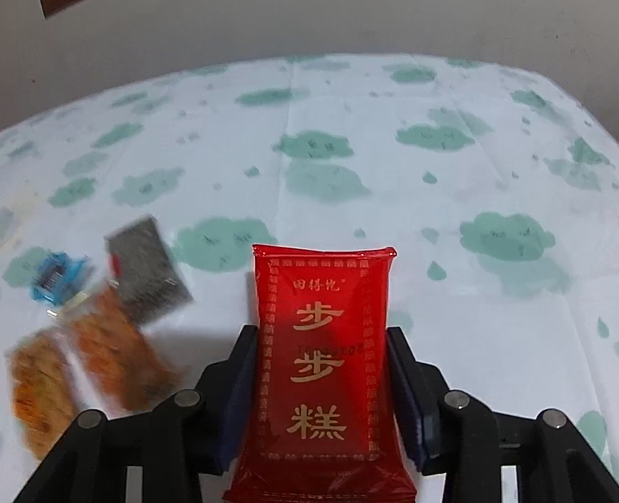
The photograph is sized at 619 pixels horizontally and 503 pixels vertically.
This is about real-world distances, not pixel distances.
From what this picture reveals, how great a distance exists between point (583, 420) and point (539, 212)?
150mm

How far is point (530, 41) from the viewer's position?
863 millimetres

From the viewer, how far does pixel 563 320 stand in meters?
0.15

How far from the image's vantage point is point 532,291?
0.17 m

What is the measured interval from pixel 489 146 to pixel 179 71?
3.606ft

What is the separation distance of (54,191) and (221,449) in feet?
1.09

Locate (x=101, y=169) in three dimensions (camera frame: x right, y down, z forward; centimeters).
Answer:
(-20.7, -8.0, 28.3)

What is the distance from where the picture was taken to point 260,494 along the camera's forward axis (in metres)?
0.08

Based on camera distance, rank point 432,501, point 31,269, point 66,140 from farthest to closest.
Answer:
point 66,140 → point 31,269 → point 432,501

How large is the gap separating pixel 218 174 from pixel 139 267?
0.11 meters

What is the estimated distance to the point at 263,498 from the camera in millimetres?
81

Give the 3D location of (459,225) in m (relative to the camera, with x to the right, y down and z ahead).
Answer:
(0.097, -0.016, 0.203)

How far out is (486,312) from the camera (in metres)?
0.16

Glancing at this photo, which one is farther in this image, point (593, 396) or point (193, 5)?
point (193, 5)

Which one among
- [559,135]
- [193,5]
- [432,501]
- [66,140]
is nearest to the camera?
[432,501]

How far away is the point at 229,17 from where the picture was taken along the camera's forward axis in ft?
2.86

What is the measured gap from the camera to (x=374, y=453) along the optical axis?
0.09m

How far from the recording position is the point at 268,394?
10.3 cm

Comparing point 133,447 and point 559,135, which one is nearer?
point 133,447

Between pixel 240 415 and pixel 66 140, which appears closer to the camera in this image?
pixel 240 415

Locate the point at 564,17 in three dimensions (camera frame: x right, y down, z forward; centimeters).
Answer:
(94.2, -87.0, 75.8)

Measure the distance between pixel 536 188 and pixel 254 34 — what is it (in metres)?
1.02

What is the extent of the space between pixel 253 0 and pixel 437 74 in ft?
2.63
